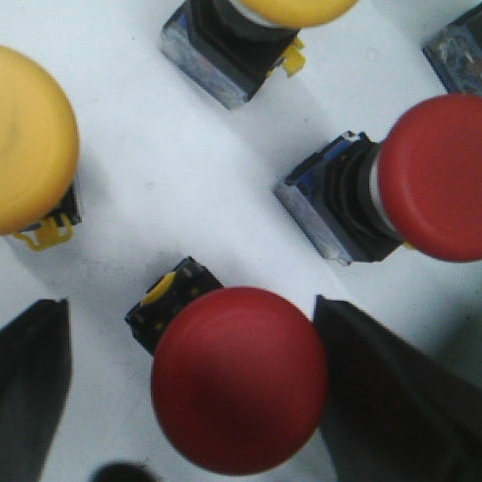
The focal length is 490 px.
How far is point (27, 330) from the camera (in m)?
0.097
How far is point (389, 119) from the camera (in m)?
0.189
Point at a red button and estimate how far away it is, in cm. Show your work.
Position in the image: (239, 371)
Endpoints: (152, 381), (326, 381)
Apparent size = 326 - 152 = 174 px
Real size ≈ 3.7 cm
Depth = focal length * real size / apparent size = 490 * 3.7 / 174 = 10.4 cm
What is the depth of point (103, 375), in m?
0.168
